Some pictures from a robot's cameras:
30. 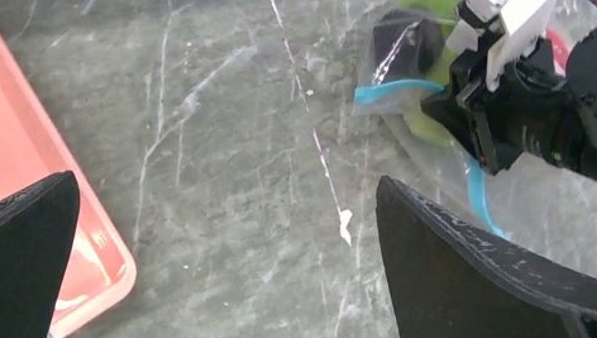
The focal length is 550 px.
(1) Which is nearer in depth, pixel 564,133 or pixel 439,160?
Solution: Pixel 564,133
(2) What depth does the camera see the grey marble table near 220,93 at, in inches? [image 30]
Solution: 20.0 inches
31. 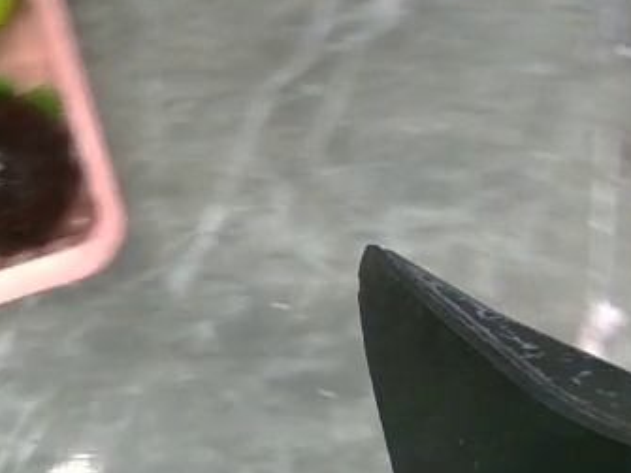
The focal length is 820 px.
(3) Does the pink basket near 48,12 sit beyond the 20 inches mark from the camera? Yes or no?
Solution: No
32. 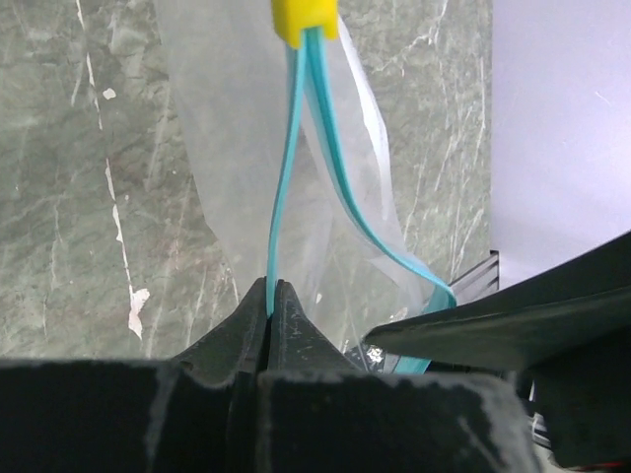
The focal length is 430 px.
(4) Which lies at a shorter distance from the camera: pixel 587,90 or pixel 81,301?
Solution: Pixel 81,301
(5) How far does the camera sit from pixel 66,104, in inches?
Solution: 8.8 inches
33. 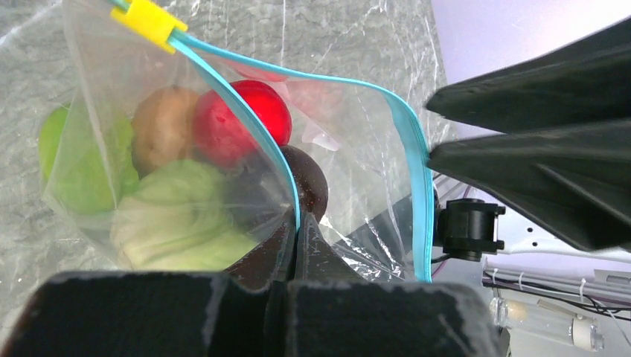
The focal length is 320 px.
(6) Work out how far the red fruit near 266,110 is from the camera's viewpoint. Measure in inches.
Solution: 9.0 inches
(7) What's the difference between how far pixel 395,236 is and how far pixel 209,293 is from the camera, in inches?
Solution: 19.2 inches
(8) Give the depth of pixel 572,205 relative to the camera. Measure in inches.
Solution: 5.0 inches
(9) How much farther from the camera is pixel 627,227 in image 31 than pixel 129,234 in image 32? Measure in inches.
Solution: 6.2 inches
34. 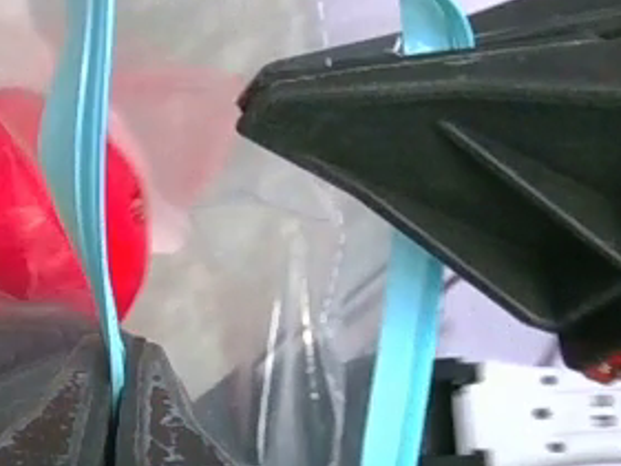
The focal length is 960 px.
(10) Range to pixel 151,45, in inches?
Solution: 24.2 inches
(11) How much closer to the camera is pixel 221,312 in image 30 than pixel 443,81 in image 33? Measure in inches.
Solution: 9.1 inches
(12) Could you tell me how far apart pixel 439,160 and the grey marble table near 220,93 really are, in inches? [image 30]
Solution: 9.2 inches
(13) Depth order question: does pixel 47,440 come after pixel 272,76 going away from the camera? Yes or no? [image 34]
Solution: No
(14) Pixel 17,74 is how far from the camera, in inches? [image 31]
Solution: 13.2 inches
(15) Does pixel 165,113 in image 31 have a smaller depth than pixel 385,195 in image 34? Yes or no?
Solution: No
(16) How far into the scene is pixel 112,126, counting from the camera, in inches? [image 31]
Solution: 13.8 inches
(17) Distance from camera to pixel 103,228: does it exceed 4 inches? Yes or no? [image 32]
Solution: Yes
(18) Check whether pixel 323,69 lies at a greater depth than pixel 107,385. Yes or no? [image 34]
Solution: Yes
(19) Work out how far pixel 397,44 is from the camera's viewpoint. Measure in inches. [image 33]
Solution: 22.4 inches
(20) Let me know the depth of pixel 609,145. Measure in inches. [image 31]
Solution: 16.2 inches
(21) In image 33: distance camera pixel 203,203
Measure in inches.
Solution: 8.3 inches
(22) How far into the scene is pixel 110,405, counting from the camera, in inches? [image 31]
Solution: 13.9 inches
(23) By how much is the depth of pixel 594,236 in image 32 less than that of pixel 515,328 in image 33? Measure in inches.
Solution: 5.4 inches
